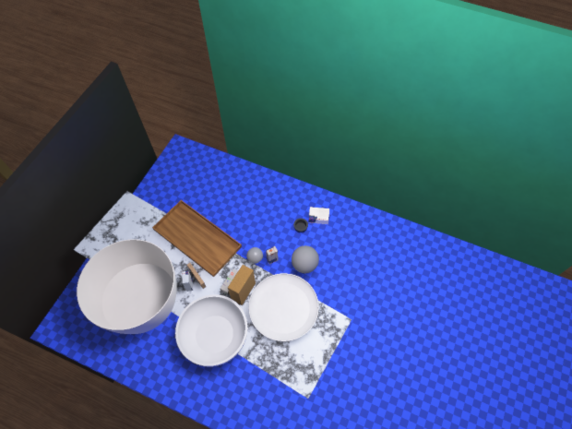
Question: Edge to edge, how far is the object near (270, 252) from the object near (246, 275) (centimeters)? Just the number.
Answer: 6

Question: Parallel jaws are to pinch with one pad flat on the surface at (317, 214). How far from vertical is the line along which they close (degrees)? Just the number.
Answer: 2

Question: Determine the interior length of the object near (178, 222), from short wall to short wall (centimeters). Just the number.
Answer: 21

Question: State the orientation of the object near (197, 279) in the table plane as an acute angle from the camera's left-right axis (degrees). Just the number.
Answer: 53

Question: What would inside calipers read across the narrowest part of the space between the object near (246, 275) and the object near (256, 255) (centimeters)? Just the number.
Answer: 4

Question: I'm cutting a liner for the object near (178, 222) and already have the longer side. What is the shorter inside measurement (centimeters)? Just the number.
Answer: 10

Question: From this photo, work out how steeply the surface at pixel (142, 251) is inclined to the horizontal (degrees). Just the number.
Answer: 80

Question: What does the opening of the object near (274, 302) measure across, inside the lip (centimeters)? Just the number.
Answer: 16

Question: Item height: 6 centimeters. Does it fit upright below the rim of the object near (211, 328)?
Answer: No

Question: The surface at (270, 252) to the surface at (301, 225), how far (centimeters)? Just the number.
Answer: 14

